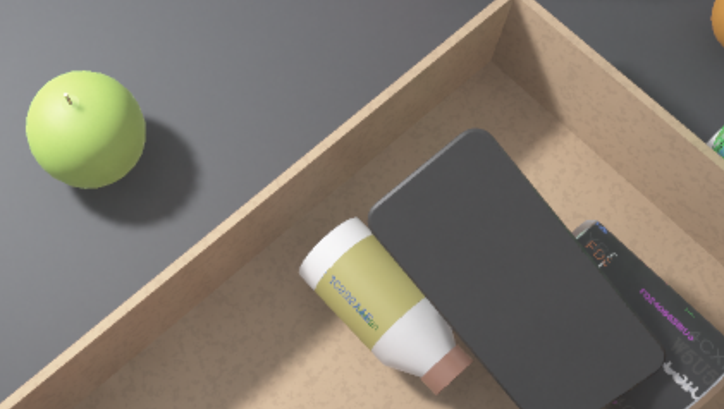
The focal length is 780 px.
In three-dimensional space, how far apart are the bottle at (382, 305) and the phone at (515, 284)?
=> About 8 centimeters.
In three-dimensional space, how far apart are the spot at (697, 124) and the spot at (590, 26)?
=> About 10 centimeters.
In three-dimensional space, how far apart are the spot at (673, 402) and the spot at (253, 274)?
=> About 25 centimeters.
